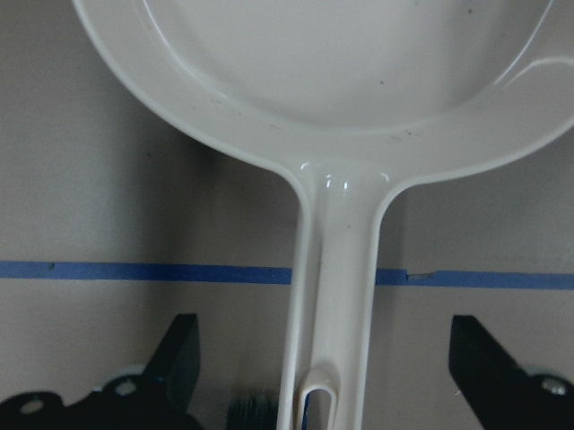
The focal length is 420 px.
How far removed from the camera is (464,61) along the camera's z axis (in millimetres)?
205

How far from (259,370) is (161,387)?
0.169m

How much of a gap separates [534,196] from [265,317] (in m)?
0.164

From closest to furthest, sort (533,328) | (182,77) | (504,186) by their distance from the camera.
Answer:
1. (182,77)
2. (504,186)
3. (533,328)

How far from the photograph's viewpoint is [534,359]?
258 mm

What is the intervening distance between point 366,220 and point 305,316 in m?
0.046

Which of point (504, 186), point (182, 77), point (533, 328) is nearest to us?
point (182, 77)

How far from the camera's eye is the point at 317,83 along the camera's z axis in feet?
0.673

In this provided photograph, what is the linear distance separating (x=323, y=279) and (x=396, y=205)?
89 mm

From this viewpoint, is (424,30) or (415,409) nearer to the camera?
(424,30)

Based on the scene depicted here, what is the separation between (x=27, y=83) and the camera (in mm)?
202

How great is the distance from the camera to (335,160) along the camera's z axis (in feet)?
0.533

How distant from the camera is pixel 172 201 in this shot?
8.70 inches

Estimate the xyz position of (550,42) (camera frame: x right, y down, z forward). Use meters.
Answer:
(0.125, -0.084, 0.204)

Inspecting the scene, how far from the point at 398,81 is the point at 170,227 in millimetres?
139

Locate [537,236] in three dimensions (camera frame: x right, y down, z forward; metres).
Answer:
(0.136, 0.013, 0.235)

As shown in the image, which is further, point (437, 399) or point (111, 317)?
point (437, 399)

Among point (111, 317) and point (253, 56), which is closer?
point (253, 56)

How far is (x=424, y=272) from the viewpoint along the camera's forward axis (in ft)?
0.782

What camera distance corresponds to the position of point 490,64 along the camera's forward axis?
206 mm

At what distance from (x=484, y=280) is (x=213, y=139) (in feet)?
0.575

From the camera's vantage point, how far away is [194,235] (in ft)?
0.743

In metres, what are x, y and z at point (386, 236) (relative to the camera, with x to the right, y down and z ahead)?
(0.051, 0.013, 0.231)
